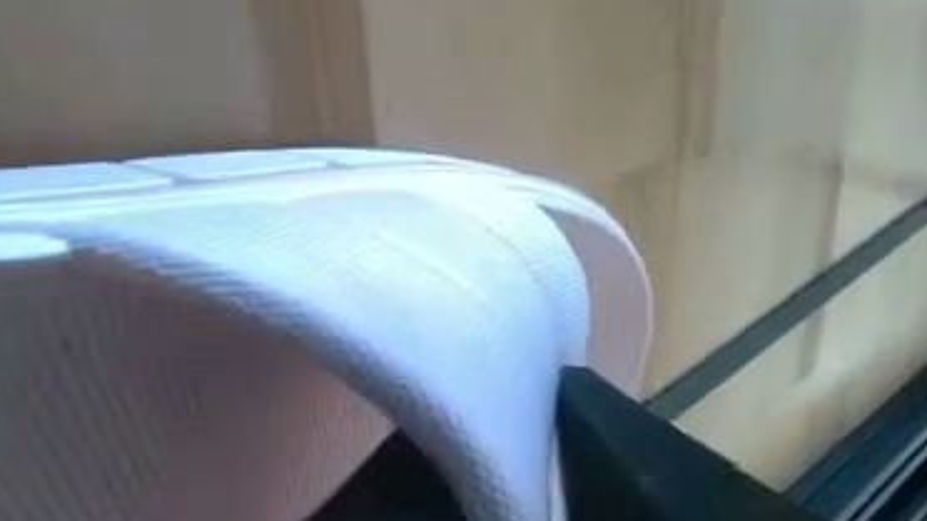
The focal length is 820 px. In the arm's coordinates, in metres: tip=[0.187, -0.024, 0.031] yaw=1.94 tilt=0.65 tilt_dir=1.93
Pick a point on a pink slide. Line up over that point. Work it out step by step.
Pink slide: pixel (43, 370)
Spot straight below the gripper: (355, 291)
Error right in the picture ≈ -0.054 m
Error up in the picture ≈ 0.008 m, ignoring height (the point only appears below the landing spot because of the viewpoint)
Picture right, in the arm's axes = (cos(yaw), sin(yaw)) = (cos(1.94), sin(1.94)) = (-0.361, 0.933)
Picture up, in the arm's axes = (-sin(yaw), cos(yaw)) = (-0.933, -0.361)
Move = error right · picture right + error up · picture up = -0.054 · (-0.361, 0.933) + 0.008 · (-0.933, -0.361) = (0.012, -0.053) m
Target = tip + move = (0.187, -0.024) + (0.012, -0.053) = (0.199, -0.077) m
Length of the move = √(0.012² + (-0.053)²) = 0.054 m
Lined up before moving (within 0.02 m)? 0.054 ≥ 0.02, so no
